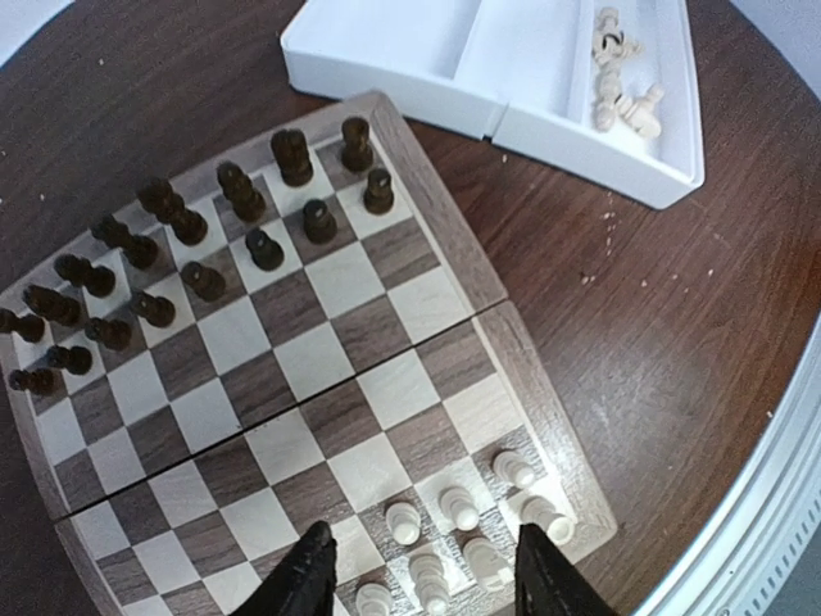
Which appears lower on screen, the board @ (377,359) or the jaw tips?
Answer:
the jaw tips
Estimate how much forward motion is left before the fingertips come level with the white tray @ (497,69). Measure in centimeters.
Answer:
25.0 cm
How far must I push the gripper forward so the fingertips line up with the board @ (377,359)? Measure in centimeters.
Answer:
11.3 cm
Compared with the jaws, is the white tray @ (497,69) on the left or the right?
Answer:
right
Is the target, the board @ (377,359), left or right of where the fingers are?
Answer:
left
